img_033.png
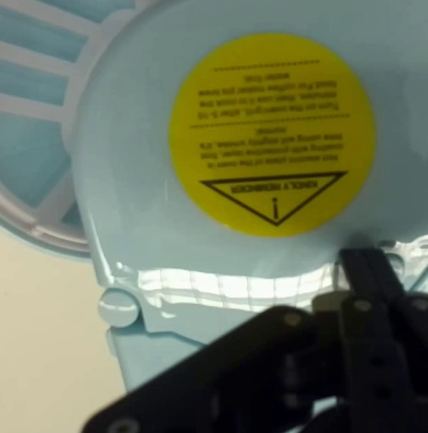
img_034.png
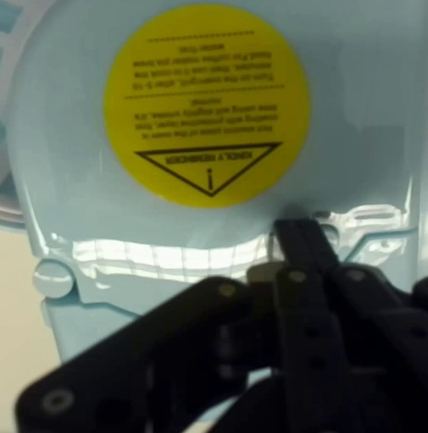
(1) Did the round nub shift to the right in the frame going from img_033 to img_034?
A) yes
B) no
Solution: B
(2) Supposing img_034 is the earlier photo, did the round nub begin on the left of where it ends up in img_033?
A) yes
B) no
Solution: A
